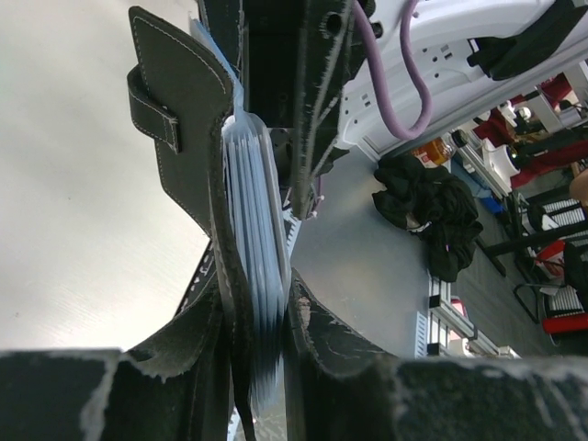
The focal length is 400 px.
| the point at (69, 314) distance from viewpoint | 15 inches |
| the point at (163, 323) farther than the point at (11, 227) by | 3 inches |
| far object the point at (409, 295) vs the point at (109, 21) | the point at (409, 295) |
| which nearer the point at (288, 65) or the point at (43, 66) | the point at (288, 65) |
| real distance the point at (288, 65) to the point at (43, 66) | 16 inches |
